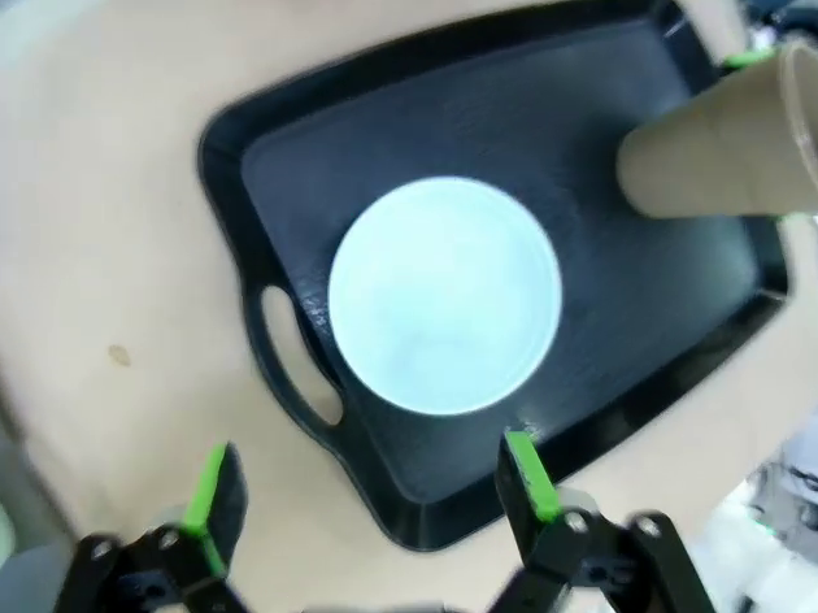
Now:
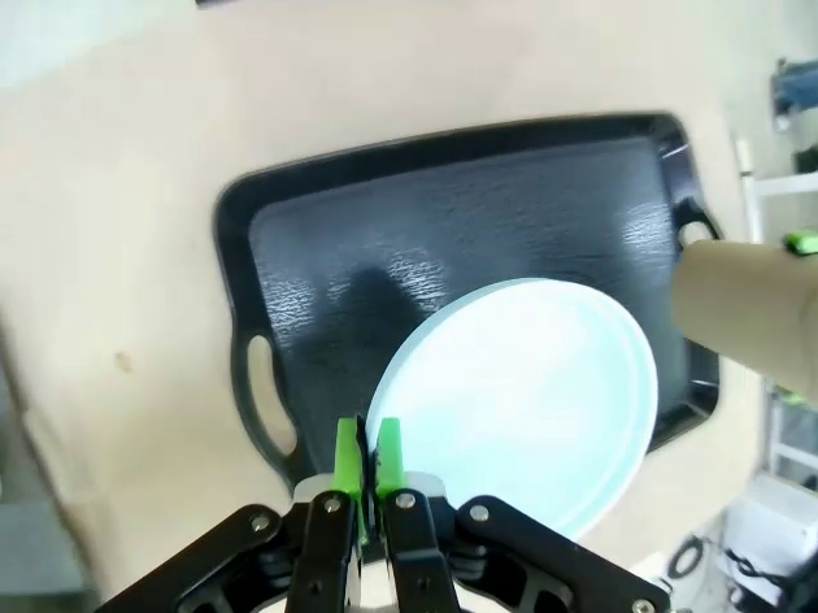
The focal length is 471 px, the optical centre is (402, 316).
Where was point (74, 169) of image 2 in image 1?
[38, 155]
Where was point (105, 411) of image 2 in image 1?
[111, 418]
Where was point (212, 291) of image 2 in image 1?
[210, 250]
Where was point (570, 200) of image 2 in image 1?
[588, 87]
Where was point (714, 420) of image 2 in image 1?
[781, 310]
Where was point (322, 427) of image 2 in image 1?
hidden
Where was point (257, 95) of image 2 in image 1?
[226, 32]
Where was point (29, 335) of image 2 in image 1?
[14, 350]
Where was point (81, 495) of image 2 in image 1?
[103, 525]
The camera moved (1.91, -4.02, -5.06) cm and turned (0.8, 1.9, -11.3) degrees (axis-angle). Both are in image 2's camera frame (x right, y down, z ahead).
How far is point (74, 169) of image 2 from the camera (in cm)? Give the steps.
Same point in image 1: (38, 155)
Lens distortion: too large to triangulate
Depth ≈ 27.4 cm
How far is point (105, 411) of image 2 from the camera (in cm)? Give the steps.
Same point in image 1: (111, 418)
Lens distortion: too large to triangulate
Depth ≈ 29.7 cm
